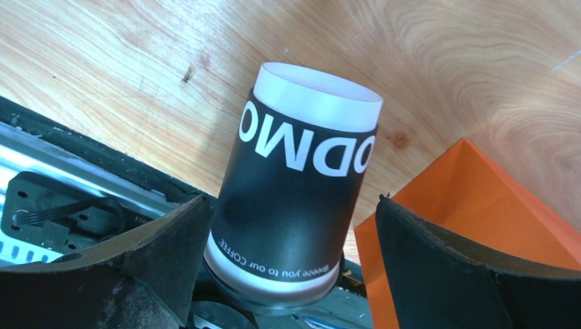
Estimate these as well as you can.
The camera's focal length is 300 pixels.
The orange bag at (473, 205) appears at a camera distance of 17 centimetres.
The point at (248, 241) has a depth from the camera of 14 centimetres.
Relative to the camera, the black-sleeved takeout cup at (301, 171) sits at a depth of 13 centimetres.
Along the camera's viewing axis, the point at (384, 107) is 18 centimetres out.
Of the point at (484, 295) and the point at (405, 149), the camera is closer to the point at (484, 295).
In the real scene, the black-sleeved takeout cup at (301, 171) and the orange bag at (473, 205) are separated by 11 centimetres, point to point.
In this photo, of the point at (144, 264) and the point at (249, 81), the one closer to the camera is the point at (144, 264).
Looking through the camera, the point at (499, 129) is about 19 centimetres away.
